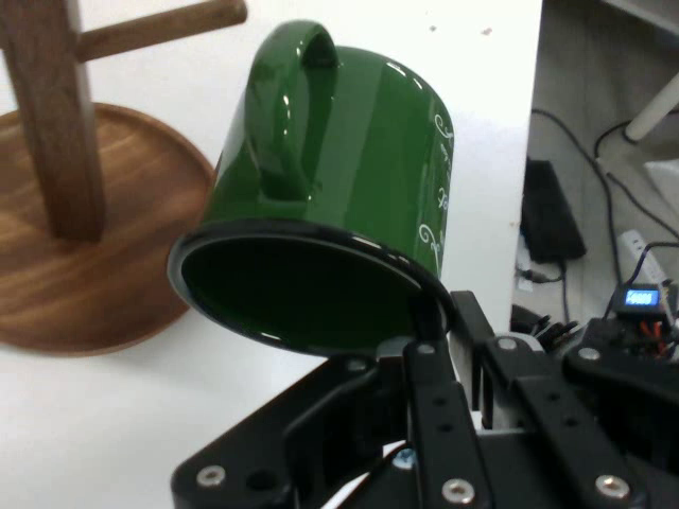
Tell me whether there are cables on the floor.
Yes, there are black cables on the floor at the right.

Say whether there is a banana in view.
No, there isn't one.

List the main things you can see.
A green mug with a dark rim, a black gripper, a wooden stand with a round base, a white table, and some cables and electronics on the floor.

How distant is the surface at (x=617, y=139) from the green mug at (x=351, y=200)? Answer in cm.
124.7

